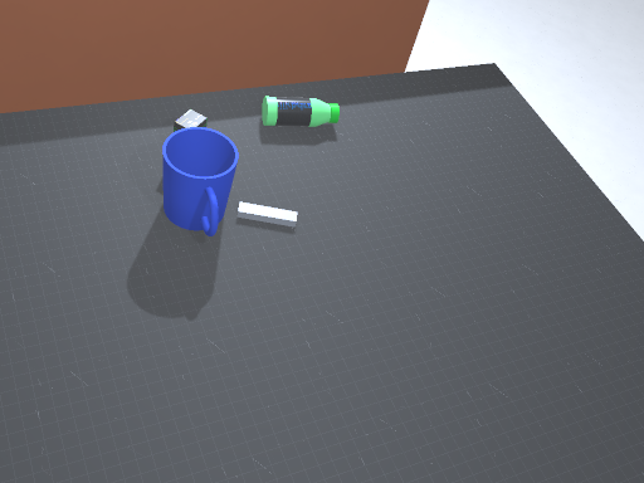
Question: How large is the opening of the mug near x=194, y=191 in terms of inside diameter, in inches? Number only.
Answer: 3

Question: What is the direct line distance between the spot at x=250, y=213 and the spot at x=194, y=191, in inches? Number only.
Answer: 4

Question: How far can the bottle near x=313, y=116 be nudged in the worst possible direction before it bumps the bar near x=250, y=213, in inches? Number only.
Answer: 7

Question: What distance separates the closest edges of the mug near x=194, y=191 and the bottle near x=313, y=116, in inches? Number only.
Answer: 6

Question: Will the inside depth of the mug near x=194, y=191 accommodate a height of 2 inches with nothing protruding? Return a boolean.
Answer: true

